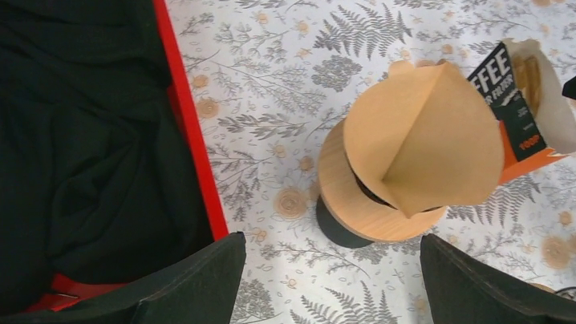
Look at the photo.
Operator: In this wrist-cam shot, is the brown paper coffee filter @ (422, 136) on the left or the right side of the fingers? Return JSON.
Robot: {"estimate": "right"}
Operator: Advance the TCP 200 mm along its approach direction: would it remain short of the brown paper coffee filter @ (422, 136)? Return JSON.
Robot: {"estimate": false}
